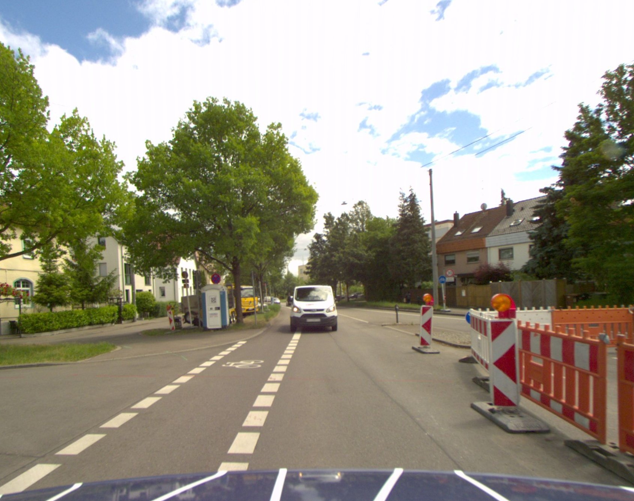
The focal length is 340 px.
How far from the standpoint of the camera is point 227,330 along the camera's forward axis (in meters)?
16.1

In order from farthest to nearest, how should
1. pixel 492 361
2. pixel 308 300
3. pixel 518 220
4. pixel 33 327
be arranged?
pixel 518 220 → pixel 33 327 → pixel 308 300 → pixel 492 361

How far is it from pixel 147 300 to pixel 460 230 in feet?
119

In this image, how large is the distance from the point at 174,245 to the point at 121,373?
28.6 feet

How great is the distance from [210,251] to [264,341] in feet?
27.5

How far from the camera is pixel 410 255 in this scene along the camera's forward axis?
40.6 meters

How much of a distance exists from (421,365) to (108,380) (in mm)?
7074

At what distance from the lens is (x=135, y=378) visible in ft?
22.4

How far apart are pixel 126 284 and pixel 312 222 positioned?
2473cm

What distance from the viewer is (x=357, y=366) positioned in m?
7.88

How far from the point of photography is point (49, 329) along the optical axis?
1854cm

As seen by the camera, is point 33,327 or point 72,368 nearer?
point 72,368

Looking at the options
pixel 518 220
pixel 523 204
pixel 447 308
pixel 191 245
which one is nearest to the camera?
pixel 191 245

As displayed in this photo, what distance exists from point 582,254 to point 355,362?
62.0 ft

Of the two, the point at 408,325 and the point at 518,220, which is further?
the point at 518,220

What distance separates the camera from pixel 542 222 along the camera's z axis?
80.7 feet

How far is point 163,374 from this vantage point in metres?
7.00

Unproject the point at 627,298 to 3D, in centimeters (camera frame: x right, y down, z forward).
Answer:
(1399, 231, 1689)

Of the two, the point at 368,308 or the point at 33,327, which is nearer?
the point at 33,327

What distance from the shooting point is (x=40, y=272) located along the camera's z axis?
2221cm

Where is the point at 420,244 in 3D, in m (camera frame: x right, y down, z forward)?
(11.76, -0.48, 41.68)

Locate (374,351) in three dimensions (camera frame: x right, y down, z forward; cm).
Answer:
(168, 304, 1019)

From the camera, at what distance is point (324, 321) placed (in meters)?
14.2
